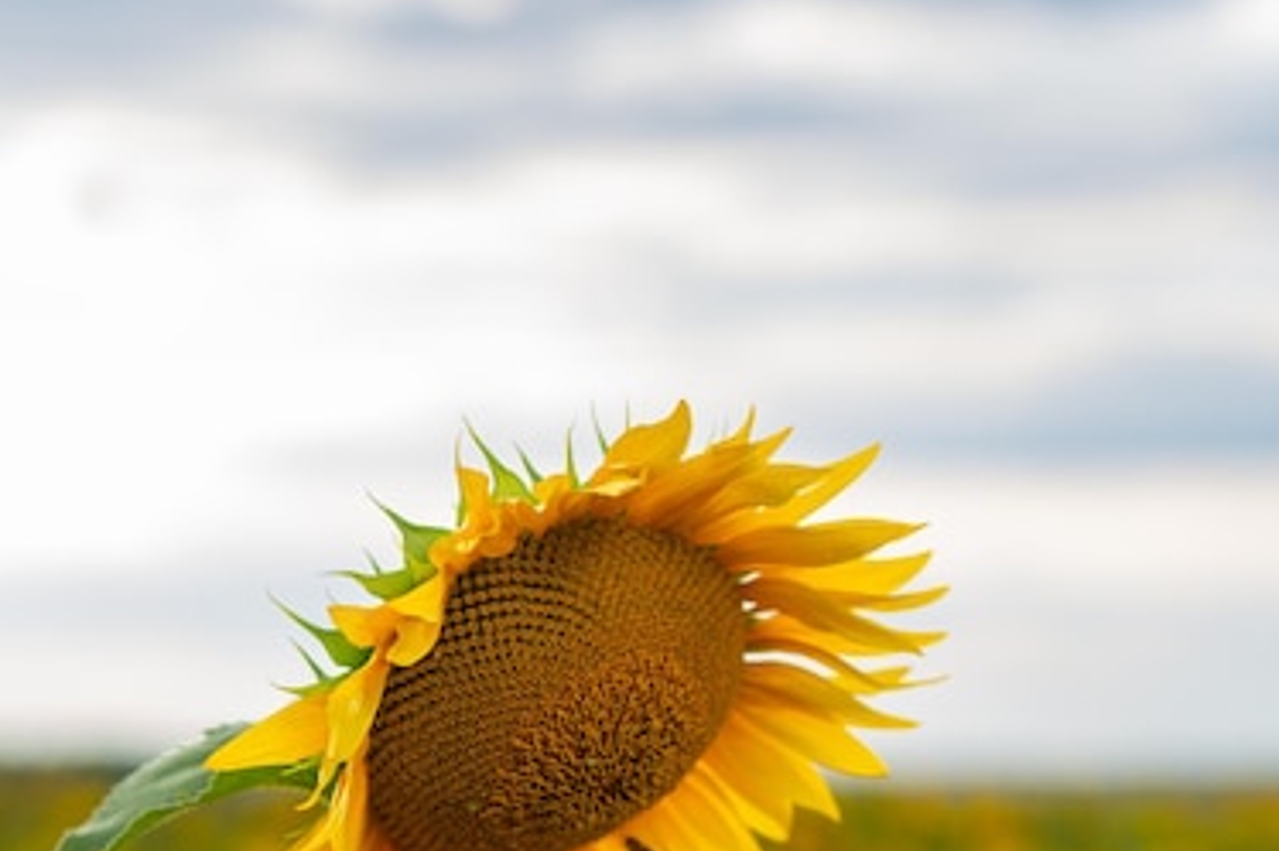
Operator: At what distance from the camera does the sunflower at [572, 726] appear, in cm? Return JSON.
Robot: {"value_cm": 143}
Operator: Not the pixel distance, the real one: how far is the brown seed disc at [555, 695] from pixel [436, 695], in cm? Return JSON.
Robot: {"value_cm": 4}
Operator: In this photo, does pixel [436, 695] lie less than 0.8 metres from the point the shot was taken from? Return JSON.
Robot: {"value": false}
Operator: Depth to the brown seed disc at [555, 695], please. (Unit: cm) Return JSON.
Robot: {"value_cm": 143}
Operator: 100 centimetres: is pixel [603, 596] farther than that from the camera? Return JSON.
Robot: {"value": true}
